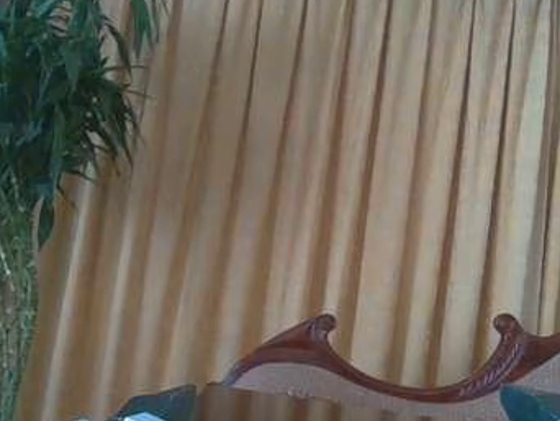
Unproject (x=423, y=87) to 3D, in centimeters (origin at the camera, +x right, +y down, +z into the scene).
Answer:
(58.2, -49.7, 261.7)

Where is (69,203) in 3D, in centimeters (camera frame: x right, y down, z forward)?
(-84.4, -2.4, 264.6)

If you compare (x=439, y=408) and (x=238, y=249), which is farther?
(x=238, y=249)

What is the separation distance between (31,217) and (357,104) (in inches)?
51.61

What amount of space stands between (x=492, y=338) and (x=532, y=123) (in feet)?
2.816

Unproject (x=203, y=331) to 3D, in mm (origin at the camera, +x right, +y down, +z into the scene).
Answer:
(-303, 486, 2575)

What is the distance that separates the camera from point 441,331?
8.105 ft

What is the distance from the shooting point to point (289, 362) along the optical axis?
195.2cm

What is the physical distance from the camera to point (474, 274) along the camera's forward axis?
2447mm

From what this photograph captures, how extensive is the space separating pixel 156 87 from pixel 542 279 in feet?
5.707

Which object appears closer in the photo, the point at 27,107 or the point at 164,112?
the point at 27,107

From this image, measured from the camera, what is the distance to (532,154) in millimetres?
2485

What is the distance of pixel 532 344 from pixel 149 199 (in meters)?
1.566

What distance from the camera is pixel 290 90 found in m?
2.666

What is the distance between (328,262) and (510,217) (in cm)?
73.1

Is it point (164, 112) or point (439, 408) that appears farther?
point (164, 112)

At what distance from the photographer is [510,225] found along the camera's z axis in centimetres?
245.4

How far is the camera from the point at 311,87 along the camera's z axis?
8.726ft

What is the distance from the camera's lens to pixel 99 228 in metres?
2.665

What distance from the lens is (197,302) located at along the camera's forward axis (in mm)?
2593

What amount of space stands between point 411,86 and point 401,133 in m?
0.201
